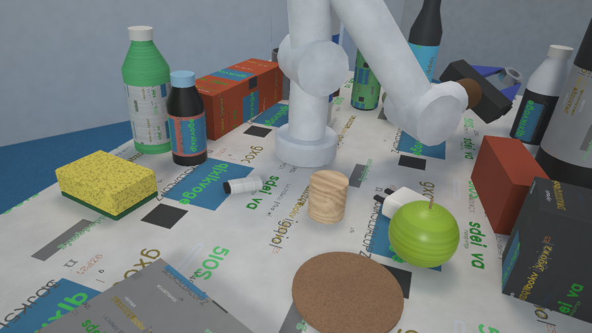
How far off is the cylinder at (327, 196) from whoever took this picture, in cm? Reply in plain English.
In camera coordinates, the cylinder at (327, 196) has a depth of 41.1 cm.

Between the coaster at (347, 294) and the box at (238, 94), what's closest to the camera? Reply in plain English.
For the coaster at (347, 294) versus the box at (238, 94), closer to the camera is the coaster.

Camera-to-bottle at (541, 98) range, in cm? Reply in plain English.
The range from the camera to the bottle at (541, 98) is 57.2 cm.

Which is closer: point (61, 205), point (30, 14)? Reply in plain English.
In the comparison between point (61, 205) and point (30, 14), the closer to the camera is point (61, 205).

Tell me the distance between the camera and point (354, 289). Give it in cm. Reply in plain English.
Looking through the camera, point (354, 289) is about 34.3 cm away.

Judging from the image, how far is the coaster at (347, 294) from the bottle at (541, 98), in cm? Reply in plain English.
A straight line from the coaster at (347, 294) to the bottle at (541, 98) would be 44.8 cm long.

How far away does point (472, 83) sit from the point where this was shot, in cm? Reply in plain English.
The scene depth at point (472, 83) is 55.6 cm.

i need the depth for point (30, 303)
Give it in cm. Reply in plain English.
The z-distance from the camera to point (30, 303) is 31.8 cm.

